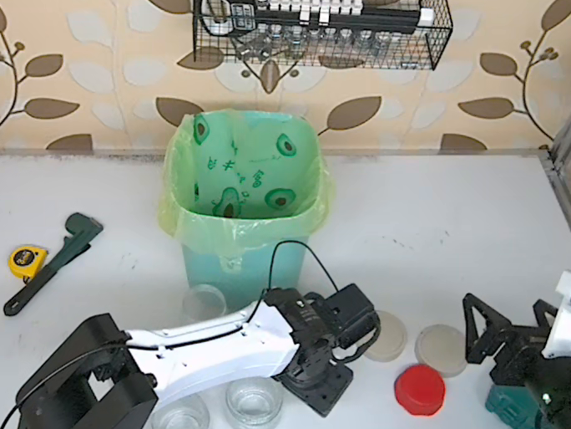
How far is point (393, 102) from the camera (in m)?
1.16
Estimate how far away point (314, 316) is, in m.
0.64
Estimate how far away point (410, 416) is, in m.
0.89
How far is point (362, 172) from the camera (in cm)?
122.6
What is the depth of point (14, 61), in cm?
110.0
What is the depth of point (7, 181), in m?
1.22
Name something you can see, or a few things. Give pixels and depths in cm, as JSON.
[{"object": "red jar lid", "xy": [420, 389], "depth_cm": 90.0}, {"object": "yellow tape measure", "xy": [24, 261], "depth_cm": 103.6}, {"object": "black socket set rail", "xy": [235, 7], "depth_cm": 84.0}]
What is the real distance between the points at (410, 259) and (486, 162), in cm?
30.6
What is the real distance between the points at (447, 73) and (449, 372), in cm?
53.7
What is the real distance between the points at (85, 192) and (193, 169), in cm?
36.8
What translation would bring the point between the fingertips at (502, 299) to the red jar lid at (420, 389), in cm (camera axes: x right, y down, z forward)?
-4.2, 15.5, 17.6
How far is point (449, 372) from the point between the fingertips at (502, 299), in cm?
23.5
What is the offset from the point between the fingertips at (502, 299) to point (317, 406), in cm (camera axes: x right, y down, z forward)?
-21.2, 13.7, 3.9
